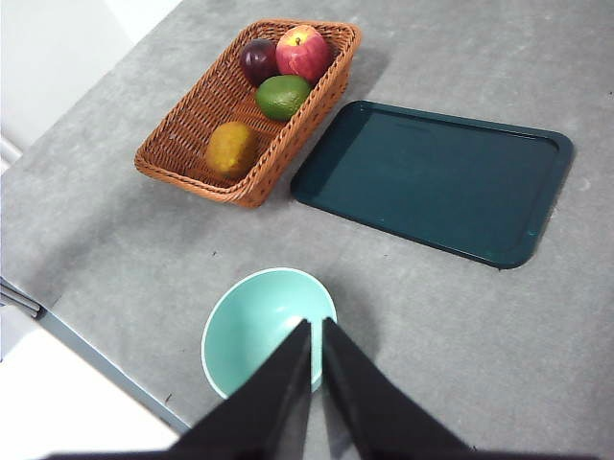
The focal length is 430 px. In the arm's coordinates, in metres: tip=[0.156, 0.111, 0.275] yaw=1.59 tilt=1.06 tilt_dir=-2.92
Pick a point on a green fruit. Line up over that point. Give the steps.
Green fruit: pixel (283, 96)
Spot straight below the gripper: below the image
Gap right in the image: about -0.104 m
Gap up in the image: about 0.397 m
Image right, in the arm's axes = (cos(yaw), sin(yaw)) = (cos(1.59), sin(1.59)) = (-0.019, 1.000)
Image up, in the arm's axes = (-sin(yaw), cos(yaw)) = (-1.000, -0.019)
Move = gap right * image right + gap up * image up = -0.104 * (-0.019, 1.000) + 0.397 * (-1.000, -0.019) = (-0.395, -0.112) m
New position = tip + move = (0.156, 0.111) + (-0.395, -0.112) = (-0.239, -0.001) m
Distance to move = sqrt((-0.395)^2 + (-0.112)^2) = 0.411 m
Lined up to begin with (within 0.02 m)? 0.411 >= 0.02, so no
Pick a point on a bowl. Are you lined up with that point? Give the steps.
Bowl: pixel (260, 331)
Spot straight below the gripper: below the image
Gap right in the image: about -0.139 m
Gap up in the image: about 0.123 m
Image right, in the arm's axes = (cos(yaw), sin(yaw)) = (cos(1.59), sin(1.59)) = (-0.019, 1.000)
Image up, in the arm's axes = (-sin(yaw), cos(yaw)) = (-1.000, -0.019)
Move = gap right * image right + gap up * image up = -0.139 * (-0.019, 1.000) + 0.123 * (-1.000, -0.019) = (-0.120, -0.141) m
New position = tip + move = (0.156, 0.111) + (-0.120, -0.141) = (0.036, -0.030) m
Distance to move = sqrt((-0.120)^2 + (-0.141)^2) = 0.185 m
Lined up (within 0.02 m)? 0.185 >= 0.02, so no
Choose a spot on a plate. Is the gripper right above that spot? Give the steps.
Plate: pixel (432, 183)
Spot straight below the gripper: below the image
Gap right in the image: about 0.044 m
Gap up in the image: about 0.264 m
Image right, in the arm's axes = (cos(yaw), sin(yaw)) = (cos(1.59), sin(1.59)) = (-0.019, 1.000)
Image up, in the arm's axes = (-sin(yaw), cos(yaw)) = (-1.000, -0.019)
Move = gap right * image right + gap up * image up = 0.044 * (-0.019, 1.000) + 0.264 * (-1.000, -0.019) = (-0.265, 0.039) m
New position = tip + move = (0.156, 0.111) + (-0.265, 0.039) = (-0.109, 0.150) m
Distance to move = sqrt((-0.265)^2 + 0.039^2) = 0.268 m
Lined up (within 0.02 m)? 0.268 >= 0.02, so no
